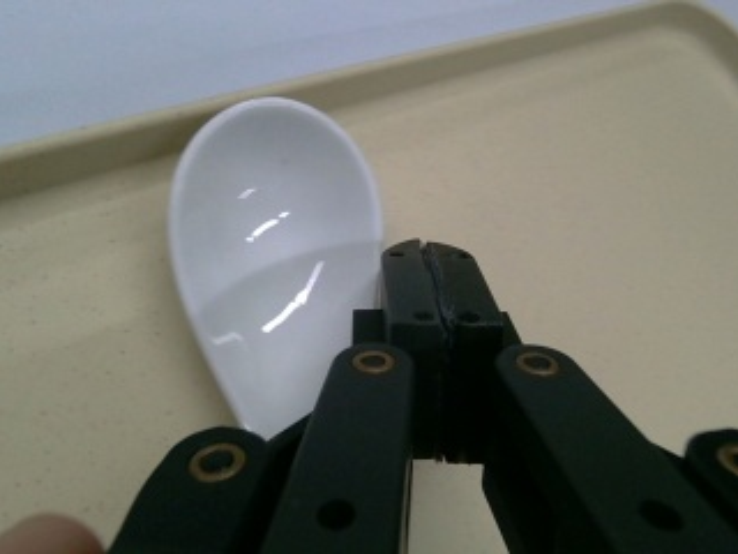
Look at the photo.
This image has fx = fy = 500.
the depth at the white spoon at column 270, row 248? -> 4 inches, roughly.
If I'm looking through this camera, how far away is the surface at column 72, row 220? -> Looks like 4 inches.
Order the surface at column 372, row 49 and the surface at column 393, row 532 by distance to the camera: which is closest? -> The surface at column 393, row 532 sits closer.
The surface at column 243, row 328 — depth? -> Looks like 4 inches.
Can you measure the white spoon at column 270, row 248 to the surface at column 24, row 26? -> Estimated: 3 inches.
